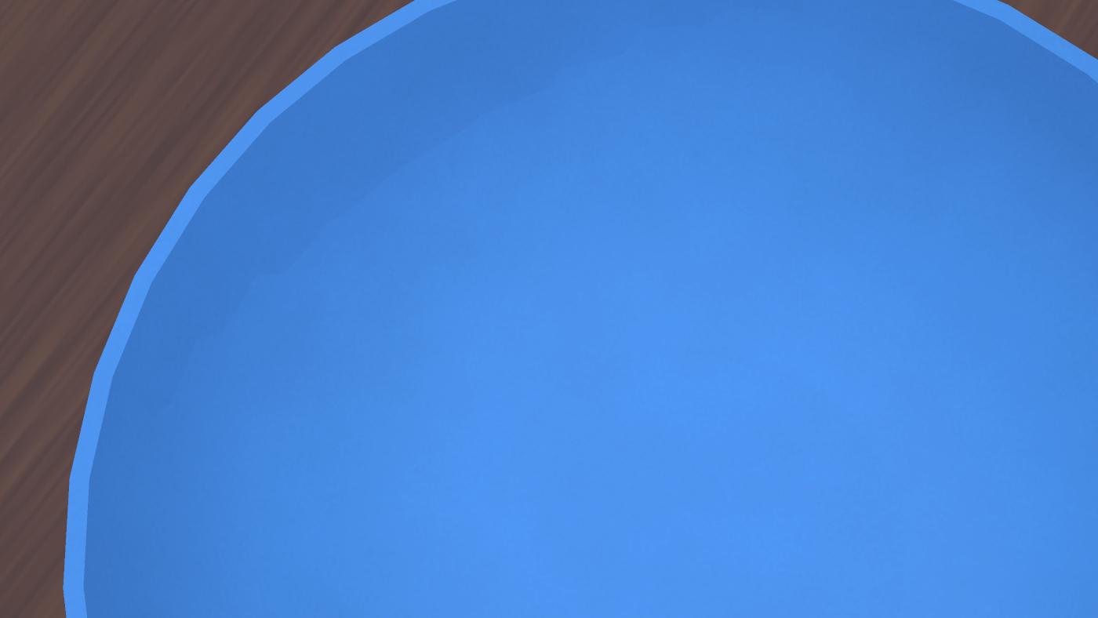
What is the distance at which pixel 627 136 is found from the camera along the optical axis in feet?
0.88

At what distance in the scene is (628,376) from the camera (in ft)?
0.90

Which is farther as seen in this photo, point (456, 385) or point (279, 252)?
point (456, 385)

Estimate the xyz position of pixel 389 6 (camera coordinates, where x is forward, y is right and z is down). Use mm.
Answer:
(306, -32, -62)

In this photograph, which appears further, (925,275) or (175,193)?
(175,193)

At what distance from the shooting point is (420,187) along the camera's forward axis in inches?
10.38

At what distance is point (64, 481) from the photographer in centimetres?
28.1

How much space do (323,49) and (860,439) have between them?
13.1 cm

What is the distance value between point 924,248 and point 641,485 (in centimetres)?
6.5

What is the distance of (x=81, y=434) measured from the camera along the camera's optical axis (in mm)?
225

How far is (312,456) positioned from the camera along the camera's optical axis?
0.26 metres

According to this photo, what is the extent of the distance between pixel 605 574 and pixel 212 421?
7.3 cm

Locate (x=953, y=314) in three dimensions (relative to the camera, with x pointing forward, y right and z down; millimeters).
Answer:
(265, 71, 1)

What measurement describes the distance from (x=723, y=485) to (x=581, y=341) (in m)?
0.04

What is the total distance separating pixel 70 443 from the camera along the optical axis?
0.928 ft

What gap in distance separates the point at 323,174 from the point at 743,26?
75mm

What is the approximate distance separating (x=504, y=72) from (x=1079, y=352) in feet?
0.35

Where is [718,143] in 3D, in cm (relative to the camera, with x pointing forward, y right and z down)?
(26.9, 3.0, -3.0)

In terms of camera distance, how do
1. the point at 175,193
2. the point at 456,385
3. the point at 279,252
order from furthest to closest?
1. the point at 175,193
2. the point at 456,385
3. the point at 279,252

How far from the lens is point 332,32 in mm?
305

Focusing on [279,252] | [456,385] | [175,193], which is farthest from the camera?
[175,193]

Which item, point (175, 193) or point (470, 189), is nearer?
point (470, 189)

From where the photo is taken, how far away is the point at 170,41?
307mm
